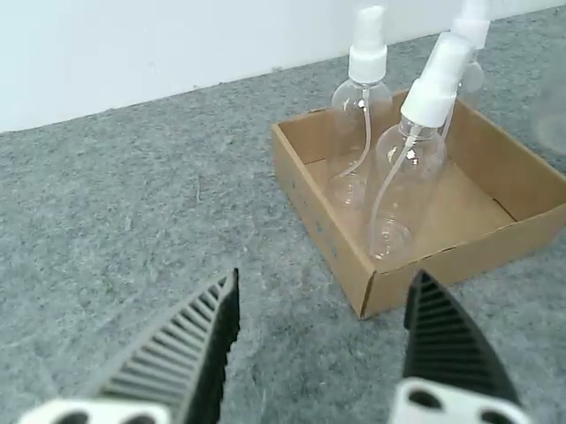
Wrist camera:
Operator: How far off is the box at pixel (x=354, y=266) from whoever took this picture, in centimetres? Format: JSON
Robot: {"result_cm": 24.9}
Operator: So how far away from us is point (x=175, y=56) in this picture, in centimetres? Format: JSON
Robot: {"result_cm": 45.0}
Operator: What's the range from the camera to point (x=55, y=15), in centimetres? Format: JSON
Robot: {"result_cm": 38.0}
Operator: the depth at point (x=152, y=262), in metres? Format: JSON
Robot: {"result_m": 0.316}
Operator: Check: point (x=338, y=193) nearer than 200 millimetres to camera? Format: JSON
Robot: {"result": false}
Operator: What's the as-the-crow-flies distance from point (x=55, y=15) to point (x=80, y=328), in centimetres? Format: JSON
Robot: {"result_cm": 29.6}
